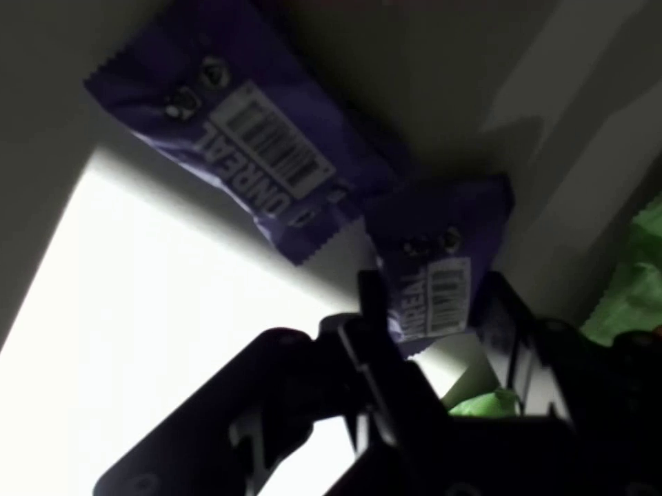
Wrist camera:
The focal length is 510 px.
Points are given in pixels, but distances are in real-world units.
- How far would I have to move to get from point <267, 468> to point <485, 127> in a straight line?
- 10.9 cm
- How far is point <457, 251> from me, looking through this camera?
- 13.8 cm
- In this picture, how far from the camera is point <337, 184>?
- 13.5 cm
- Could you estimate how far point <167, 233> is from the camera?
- 14.9 cm
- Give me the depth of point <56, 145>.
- 12.9 cm
